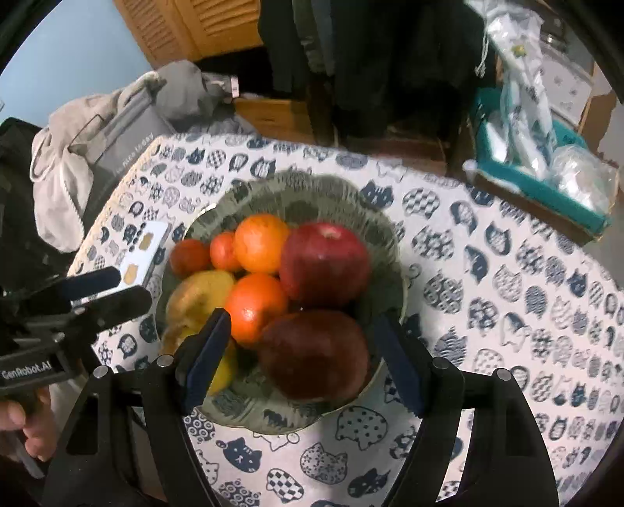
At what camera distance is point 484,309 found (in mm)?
177

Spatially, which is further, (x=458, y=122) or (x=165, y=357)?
(x=458, y=122)

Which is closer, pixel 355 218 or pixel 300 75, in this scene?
pixel 355 218

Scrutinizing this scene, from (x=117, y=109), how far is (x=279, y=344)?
712 millimetres

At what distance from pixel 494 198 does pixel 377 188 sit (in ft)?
0.470

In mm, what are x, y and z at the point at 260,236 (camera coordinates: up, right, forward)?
(13, -36, 208)

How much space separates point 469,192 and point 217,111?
2.732 feet

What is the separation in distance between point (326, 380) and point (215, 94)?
0.837m

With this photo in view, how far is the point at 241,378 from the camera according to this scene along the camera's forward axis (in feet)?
0.701

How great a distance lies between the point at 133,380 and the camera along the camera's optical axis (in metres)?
0.063

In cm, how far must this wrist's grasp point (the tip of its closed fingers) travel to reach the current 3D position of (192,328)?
8.2

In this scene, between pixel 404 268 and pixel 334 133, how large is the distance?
2.398ft

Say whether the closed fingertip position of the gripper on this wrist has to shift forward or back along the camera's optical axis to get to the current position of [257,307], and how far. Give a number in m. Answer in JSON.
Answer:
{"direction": "forward", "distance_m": 0.046}

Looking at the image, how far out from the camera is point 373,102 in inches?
15.81

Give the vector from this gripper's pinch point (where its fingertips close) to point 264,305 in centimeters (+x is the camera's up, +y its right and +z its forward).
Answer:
(-0.4, -2.9, 4.7)

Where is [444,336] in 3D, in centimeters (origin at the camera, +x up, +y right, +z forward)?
(-7.2, 12.1, 16.9)

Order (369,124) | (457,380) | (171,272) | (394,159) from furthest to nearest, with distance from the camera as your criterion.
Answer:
1. (369,124)
2. (394,159)
3. (171,272)
4. (457,380)

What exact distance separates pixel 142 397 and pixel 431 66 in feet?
1.921

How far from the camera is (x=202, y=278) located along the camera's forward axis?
210 millimetres

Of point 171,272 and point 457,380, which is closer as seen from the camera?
point 457,380

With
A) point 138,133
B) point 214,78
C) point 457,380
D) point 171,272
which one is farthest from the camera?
point 214,78

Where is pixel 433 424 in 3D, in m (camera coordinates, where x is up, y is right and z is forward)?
(-0.048, 0.037, 0.046)

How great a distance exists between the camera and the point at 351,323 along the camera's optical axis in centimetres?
13.8

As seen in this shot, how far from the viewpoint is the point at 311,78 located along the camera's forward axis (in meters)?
0.444

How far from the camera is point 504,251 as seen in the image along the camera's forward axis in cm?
19.0

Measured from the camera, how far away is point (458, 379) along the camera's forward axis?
0.197 feet

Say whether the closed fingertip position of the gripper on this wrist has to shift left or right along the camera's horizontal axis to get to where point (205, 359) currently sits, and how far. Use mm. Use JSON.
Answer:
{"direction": "left", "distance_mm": 38}
